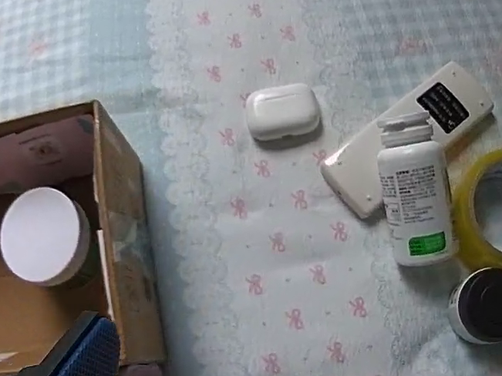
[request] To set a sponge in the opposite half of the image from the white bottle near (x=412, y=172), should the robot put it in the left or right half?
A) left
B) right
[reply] A
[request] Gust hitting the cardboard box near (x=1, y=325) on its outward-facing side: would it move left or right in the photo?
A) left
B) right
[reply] B
